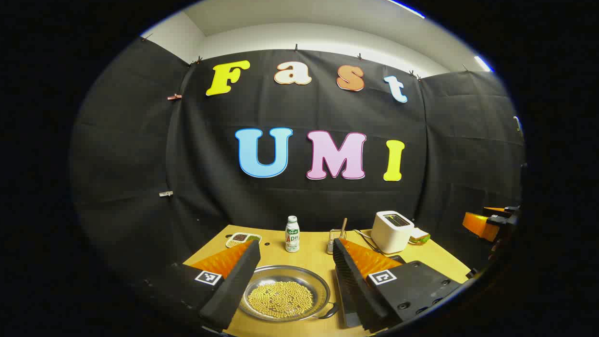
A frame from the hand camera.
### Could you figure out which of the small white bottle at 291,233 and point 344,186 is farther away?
point 344,186

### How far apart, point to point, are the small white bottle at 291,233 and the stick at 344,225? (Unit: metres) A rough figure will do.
0.25

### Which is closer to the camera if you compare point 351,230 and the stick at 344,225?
stick at 344,225

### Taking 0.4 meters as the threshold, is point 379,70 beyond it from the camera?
yes

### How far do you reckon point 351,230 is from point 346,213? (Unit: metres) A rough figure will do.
0.14

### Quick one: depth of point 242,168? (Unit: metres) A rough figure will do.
0.83

